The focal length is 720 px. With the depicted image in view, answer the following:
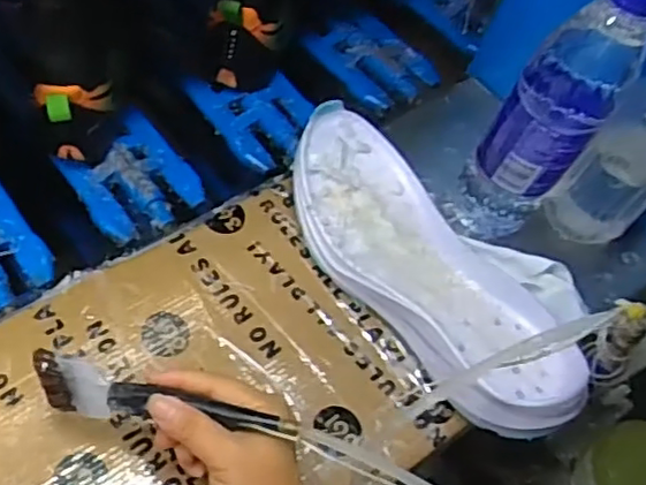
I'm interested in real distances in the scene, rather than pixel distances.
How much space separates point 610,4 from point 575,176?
174mm

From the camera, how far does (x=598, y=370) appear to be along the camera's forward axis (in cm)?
50.8

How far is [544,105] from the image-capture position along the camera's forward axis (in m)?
0.48

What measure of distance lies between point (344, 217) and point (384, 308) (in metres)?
0.08

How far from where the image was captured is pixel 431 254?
54.3cm

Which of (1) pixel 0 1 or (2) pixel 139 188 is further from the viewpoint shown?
(1) pixel 0 1

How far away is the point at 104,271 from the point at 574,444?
39.3 cm

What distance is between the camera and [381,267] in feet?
1.74

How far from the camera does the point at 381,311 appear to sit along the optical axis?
0.52 meters

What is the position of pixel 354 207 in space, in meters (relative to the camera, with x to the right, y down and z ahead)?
(0.022, -0.026, 0.549)

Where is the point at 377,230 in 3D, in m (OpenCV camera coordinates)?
(0.039, -0.008, 0.544)

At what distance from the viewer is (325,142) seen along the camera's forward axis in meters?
0.56

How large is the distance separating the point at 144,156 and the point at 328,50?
0.23m

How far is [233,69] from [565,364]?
0.37 m

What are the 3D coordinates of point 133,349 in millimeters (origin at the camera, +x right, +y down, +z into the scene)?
(-129, 73, 475)

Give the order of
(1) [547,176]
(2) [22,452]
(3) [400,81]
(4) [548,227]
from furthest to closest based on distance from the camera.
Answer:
1. (3) [400,81]
2. (4) [548,227]
3. (1) [547,176]
4. (2) [22,452]

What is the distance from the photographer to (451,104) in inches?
26.55

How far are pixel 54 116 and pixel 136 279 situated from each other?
0.14 metres

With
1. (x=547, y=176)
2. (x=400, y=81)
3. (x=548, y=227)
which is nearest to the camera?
(x=547, y=176)

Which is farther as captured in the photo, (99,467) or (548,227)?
(548,227)

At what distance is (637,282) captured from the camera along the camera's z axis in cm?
62.0

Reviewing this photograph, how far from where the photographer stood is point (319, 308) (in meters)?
0.52

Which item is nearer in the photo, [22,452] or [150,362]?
[22,452]
